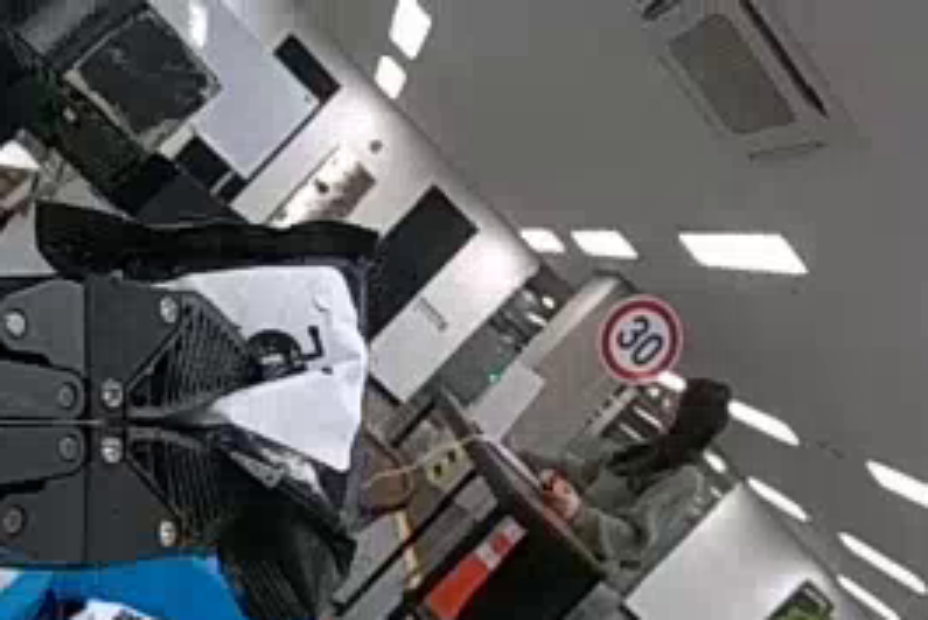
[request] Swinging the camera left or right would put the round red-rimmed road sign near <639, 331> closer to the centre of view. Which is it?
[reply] right
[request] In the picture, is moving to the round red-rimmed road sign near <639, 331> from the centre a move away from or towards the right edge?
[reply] towards
